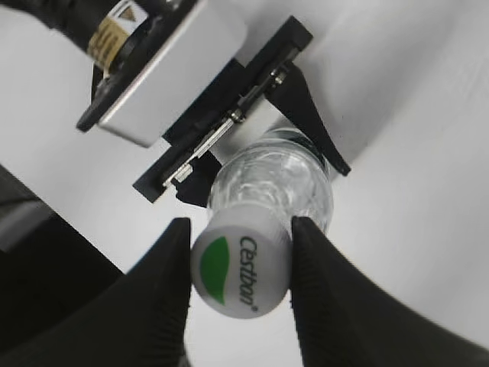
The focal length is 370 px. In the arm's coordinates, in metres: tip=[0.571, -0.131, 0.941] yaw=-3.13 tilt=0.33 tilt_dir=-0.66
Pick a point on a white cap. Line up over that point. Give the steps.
White cap: pixel (241, 274)
Spot straight below the gripper: (242, 248)
Offset right in the picture: about 0.003 m
Offset up in the picture: about 0.000 m
Picture right, in the arm's axes = (cos(yaw), sin(yaw)) = (cos(-3.13), sin(-3.13)) = (-1.000, -0.012)
Picture up, in the arm's axes = (-sin(yaw), cos(yaw)) = (0.012, -1.000)
Move = offset right * picture right + offset up * picture up = 0.003 * (-1.000, -0.012) + 0.000 * (0.012, -1.000) = (-0.003, 0.000) m
Goal = tip + move = (0.571, -0.131) + (-0.003, 0.000) = (0.568, -0.131) m
Length of the move = sqrt((-0.003)^2 + 0.000^2) = 0.003 m
Lined up to begin with (within 0.02 m)? 0.003 < 0.02, so yes
